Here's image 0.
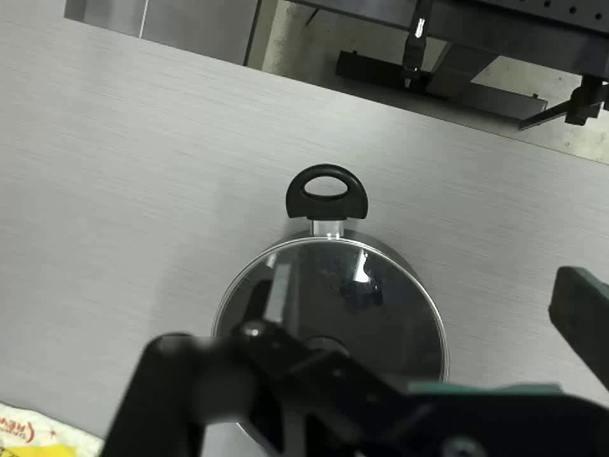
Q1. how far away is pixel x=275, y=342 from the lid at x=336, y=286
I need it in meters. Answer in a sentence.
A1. It comes to 0.359 m.

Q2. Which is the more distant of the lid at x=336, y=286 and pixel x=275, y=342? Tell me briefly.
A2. Looks like the lid at x=336, y=286.

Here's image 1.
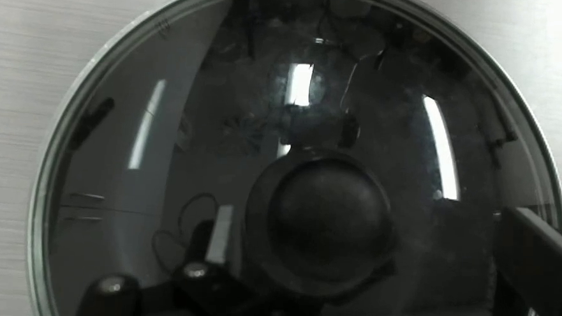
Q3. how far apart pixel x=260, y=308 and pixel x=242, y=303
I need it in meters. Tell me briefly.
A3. Estimated: 0.006 m.

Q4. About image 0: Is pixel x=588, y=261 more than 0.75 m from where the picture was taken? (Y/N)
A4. N

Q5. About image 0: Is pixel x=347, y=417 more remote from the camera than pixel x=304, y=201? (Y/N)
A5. N

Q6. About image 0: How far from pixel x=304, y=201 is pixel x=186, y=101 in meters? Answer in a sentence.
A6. My estimate is 0.228 m.

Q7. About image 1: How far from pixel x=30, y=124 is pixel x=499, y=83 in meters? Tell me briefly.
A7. Around 0.286 m, point to point.

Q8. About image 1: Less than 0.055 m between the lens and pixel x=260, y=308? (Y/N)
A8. N

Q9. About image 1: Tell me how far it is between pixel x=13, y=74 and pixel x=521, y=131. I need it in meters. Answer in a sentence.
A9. They're about 0.312 m apart.

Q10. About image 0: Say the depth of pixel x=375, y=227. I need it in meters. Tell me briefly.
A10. Approximately 0.563 m.

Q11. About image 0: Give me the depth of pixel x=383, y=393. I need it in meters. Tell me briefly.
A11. Somewhere near 0.087 m.

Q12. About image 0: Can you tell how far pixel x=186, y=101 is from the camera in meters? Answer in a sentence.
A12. Its depth is about 0.585 m.

